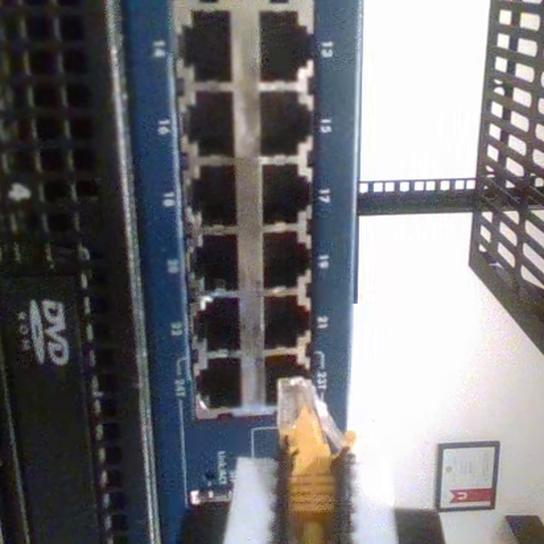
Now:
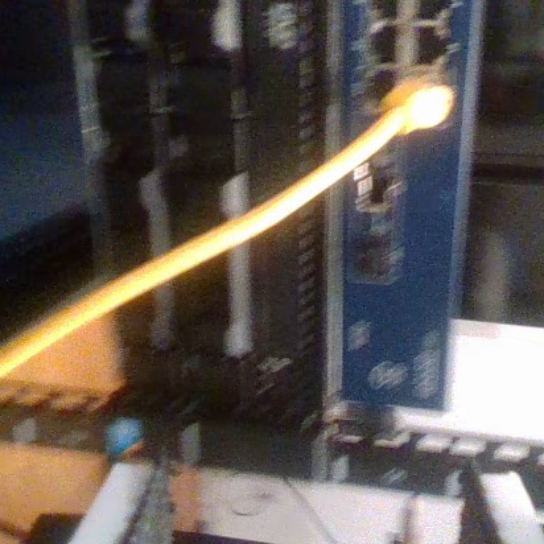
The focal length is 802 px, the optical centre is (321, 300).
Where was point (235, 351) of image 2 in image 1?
out of view
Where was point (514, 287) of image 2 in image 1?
hidden
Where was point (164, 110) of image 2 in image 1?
out of view
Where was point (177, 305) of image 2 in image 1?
out of view
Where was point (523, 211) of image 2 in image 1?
hidden
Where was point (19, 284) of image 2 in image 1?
out of view
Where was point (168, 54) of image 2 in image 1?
out of view
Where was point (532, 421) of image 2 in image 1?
hidden
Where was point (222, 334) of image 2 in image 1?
out of view
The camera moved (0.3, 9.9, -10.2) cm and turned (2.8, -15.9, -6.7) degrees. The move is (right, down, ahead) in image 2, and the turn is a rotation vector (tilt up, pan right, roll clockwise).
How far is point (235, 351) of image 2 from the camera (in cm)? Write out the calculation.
Same point in image 1: out of view, so can't triangulate
Estimated depth ≈ 31.8 cm
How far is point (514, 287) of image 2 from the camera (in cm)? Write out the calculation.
Same point in image 1: hidden, so can't triangulate
Estimated depth ≈ 246.7 cm
